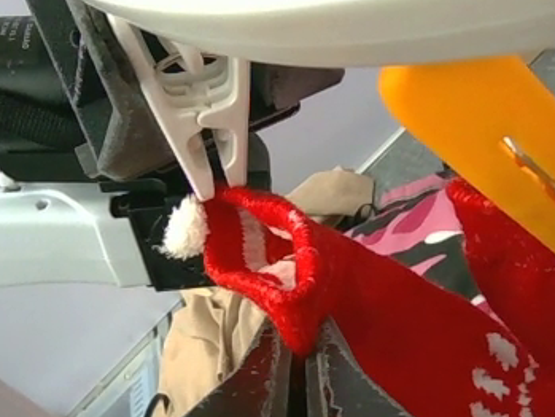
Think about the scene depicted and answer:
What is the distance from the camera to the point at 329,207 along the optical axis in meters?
0.68

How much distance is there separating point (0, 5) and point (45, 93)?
1.396 ft

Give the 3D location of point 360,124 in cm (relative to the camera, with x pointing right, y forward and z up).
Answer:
(9.3, 76.5, 9.1)

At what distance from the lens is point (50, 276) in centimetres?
34.8

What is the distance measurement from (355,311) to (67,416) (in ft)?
2.98

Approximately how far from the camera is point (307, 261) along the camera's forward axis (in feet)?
0.42

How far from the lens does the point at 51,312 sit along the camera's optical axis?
2.823ft

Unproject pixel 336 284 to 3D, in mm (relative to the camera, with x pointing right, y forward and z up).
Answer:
(12, 135, -15)

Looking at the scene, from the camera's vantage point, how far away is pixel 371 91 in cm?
74.7

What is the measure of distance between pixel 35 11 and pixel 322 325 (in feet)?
0.47

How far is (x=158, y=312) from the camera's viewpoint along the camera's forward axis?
2.938 ft

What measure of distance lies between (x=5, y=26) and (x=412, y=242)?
0.35 metres

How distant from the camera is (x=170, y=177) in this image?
31.0 cm

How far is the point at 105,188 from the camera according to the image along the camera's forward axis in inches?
12.76

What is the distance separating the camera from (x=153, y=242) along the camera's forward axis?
329 millimetres

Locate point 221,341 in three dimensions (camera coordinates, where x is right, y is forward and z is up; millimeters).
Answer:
(-48, 606, -118)
